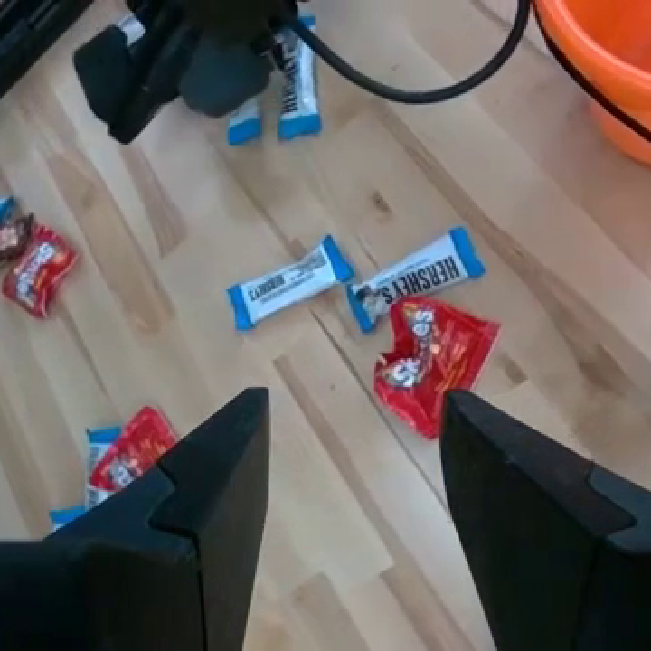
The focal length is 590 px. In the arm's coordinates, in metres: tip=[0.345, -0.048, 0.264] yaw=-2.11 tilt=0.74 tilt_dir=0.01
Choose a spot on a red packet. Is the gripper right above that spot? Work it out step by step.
Red packet: at (431, 364)
Going straight down, the gripper lands at: (531, 457)
Offset right in the image: about -0.051 m
Offset up in the image: about 0.056 m
Image right, in the arm's axes = (cos(yaw), sin(yaw)) = (cos(-2.11), sin(-2.11)) = (-0.513, -0.858)
Image up, in the arm's axes = (-sin(yaw), cos(yaw)) = (0.858, -0.513)
Move = offset right * image right + offset up * image up = -0.051 * (-0.513, -0.858) + 0.056 * (0.858, -0.513) = (0.074, 0.015) m
Goal = tip + move = (0.345, -0.048) + (0.074, 0.015) = (0.419, -0.033) m
Length of the move = sqrt(0.074^2 + 0.015^2) = 0.076 m
Lined up (within 0.02 m)? 0.076 >= 0.02, so no
